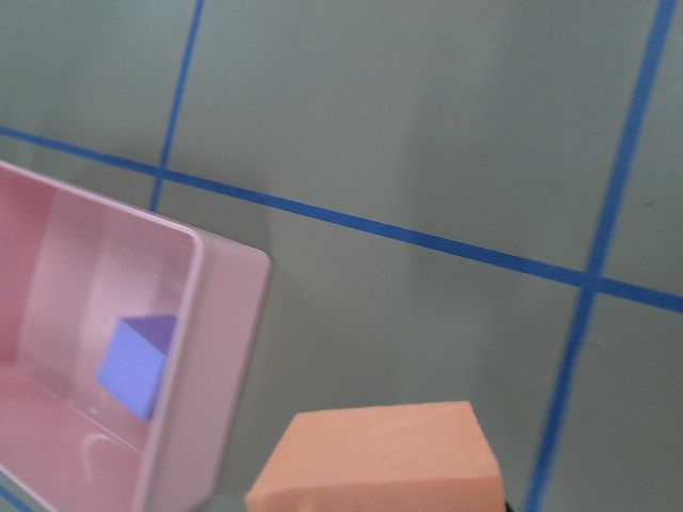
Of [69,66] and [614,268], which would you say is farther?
[69,66]

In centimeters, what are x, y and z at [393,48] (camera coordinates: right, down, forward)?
(4.0, -16.2, 38.7)

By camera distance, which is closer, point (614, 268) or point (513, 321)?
point (614, 268)

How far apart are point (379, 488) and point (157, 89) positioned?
0.487m

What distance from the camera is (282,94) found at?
427 millimetres

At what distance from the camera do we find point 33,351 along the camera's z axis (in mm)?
530

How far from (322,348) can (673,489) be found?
24.2 centimetres

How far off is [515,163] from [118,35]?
1.419ft

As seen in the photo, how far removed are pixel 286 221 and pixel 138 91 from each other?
0.229m

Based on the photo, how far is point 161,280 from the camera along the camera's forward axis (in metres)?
0.462

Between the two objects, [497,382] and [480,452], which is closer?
[480,452]

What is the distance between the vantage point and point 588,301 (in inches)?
12.38

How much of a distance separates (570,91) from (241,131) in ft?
0.877

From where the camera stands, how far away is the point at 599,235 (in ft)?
1.034

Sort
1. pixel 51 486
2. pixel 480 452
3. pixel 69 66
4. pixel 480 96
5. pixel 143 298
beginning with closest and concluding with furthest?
1. pixel 480 452
2. pixel 480 96
3. pixel 51 486
4. pixel 143 298
5. pixel 69 66

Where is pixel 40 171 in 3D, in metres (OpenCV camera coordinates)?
(-0.340, -0.094, 0.553)

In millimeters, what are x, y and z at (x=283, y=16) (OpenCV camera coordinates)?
(-51, -209, 433)

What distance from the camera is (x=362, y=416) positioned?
0.125m

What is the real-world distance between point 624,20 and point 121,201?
1.493 feet

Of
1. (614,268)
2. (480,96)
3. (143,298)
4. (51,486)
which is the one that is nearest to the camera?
(614,268)

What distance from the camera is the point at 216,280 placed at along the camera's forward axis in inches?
13.80

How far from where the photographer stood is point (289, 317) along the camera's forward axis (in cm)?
40.4

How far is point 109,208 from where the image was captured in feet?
1.639
